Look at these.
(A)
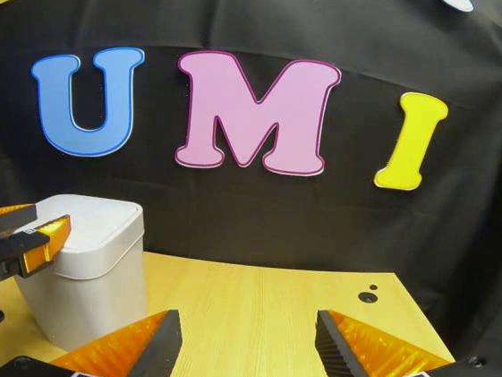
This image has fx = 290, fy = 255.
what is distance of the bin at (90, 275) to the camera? By my estimate, the bin at (90, 275) is 31.1 centimeters from the camera.
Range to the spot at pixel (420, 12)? The distance from the camera to the spot at pixel (420, 12) is 56.1 centimeters.
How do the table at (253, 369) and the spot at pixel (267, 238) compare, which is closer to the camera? Between the table at (253, 369) and the spot at pixel (267, 238), the one that comes first in depth is the table at (253, 369).
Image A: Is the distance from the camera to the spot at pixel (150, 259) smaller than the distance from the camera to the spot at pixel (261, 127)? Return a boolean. False
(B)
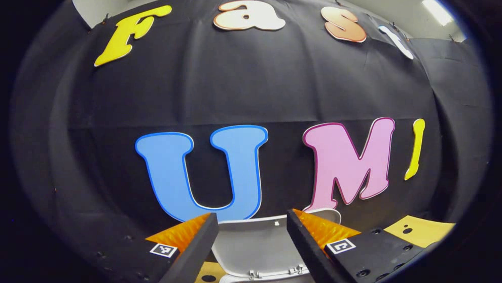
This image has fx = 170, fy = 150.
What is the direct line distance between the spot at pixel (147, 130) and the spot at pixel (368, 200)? The estimated distance from the spot at pixel (368, 200) to the spot at pixel (147, 130) is 72.6 centimeters.
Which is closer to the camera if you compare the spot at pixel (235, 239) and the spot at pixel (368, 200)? Between the spot at pixel (235, 239) and the spot at pixel (368, 200), the one more in the foreground is the spot at pixel (235, 239).
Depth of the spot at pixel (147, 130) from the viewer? In camera coordinates, the spot at pixel (147, 130) has a depth of 35.6 centimeters.
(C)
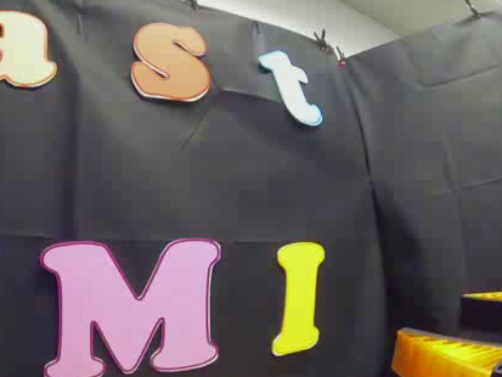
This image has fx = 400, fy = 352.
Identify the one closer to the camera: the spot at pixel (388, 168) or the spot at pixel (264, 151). Between the spot at pixel (388, 168) and the spot at pixel (264, 151), the lens is nearest to the spot at pixel (264, 151).
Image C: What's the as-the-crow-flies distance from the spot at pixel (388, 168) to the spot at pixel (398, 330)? The spot at pixel (388, 168) and the spot at pixel (398, 330) are 51.7 centimeters apart.
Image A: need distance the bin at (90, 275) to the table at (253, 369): A string stretched from the bin at (90, 275) to the table at (253, 369) would measure 36.0 centimeters.
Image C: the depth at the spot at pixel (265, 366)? Measured from the camera, the spot at pixel (265, 366) is 85.2 centimeters away.
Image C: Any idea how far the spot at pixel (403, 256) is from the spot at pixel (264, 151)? Between the spot at pixel (403, 256) and the spot at pixel (264, 151), the distance is 52.8 centimeters.
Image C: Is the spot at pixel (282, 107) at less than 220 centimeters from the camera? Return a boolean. True
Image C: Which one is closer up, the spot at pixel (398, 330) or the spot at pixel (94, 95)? Between the spot at pixel (398, 330) and the spot at pixel (94, 95), the one that comes first in depth is the spot at pixel (94, 95).
